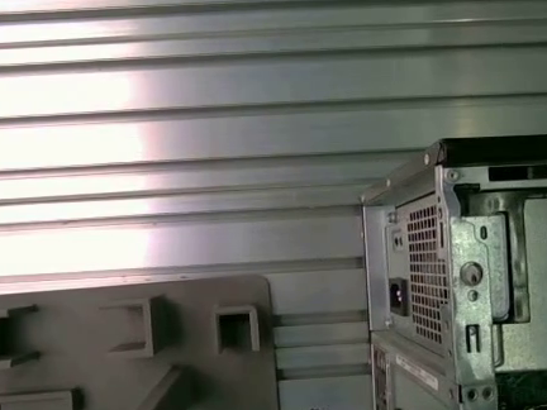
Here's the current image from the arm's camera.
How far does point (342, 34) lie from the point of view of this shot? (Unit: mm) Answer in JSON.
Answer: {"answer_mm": 394}
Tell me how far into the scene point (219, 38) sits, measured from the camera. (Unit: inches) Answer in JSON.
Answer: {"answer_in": 15.4}
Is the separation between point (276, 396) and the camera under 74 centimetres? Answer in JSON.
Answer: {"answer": true}
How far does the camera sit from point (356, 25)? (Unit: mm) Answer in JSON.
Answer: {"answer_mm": 395}
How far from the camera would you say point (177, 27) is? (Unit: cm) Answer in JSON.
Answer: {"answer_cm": 39.1}
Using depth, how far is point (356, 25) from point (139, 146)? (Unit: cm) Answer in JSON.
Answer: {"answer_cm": 18.9}
